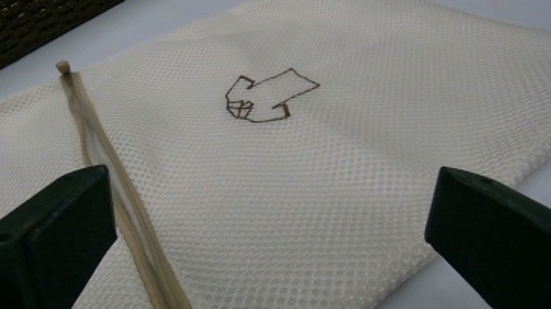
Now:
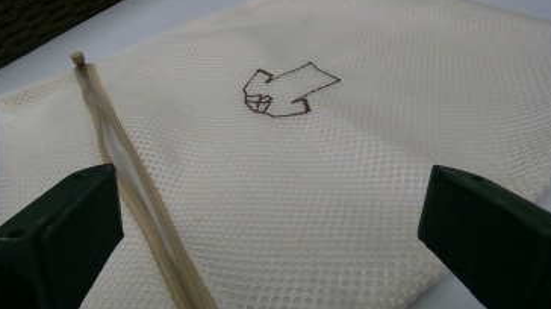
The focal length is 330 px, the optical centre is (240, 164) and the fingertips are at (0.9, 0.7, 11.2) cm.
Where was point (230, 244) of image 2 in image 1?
[208, 247]
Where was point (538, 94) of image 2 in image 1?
[507, 97]
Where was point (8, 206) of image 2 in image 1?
out of view
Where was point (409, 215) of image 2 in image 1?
[382, 216]
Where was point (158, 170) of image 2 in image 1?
[140, 176]
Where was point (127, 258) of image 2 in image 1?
[108, 262]
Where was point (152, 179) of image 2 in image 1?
[134, 185]
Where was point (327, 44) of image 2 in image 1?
[308, 50]
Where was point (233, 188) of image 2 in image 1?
[213, 193]
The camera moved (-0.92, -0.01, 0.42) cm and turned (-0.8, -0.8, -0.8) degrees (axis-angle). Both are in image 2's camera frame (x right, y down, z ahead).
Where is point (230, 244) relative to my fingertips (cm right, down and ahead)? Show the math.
Same point in image 1: (208, 247)
Lens distortion: small
Without the rotation = (208, 247) rotated by (0.8, 0.8, 0.8) degrees = (212, 242)
Parallax in x = 212 - 230 = -18 px
Pixels from centre = 212 - 240 = -28 px
Depth = (focal length * move right - pixels from centre * move ahead) / parallax = (330 * (-0.92) - (-28) * 0.42) / (-18) = (-303.6 - (-11.76)) / (-18) = -291.84 / (-18) = 16.2 cm
Right of the camera = (x - centre x) * depth / focal length = (230 - 240) * 16.2 / 330 = -0.5 cm
Down from the camera = (y - centre y) * depth / focal length = (244 - 164) * 16.2 / 330 = 3.9 cm
Offset = (right, down, depth) - fingertips = (-0.5, 3.9, 16.2) - (0.9, 0.7, 11.2) = (-1.4, 3.2, 5.0) cm
Between the fingers? no
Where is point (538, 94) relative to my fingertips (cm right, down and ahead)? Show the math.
Same point in image 1: (507, 97)
Lens distortion: small
Without the rotation = (507, 97) rotated by (0.8, 0.8, 0.8) degrees = (516, 95)
Parallax in x = 516 - 538 = -22 px
Pixels from centre = 516 - 240 = 276 px
Depth = (focal length * move right - pixels from centre * move ahead) / parallax = (330 * (-0.92) - 276 * 0.42) / (-22) = (-303.6 - 115.92) / (-22) = -419.52 / (-22) = 19.1 cm
Right of the camera ~ 17.4 cm
Down from the camera ~ -4.1 cm
Offset = (right, down, depth) - fingertips = (17.4, -4.1, 19.1) - (0.9, 0.7, 11.2) = (16.5, -4.8, 7.9) cm
Between the fingers? no
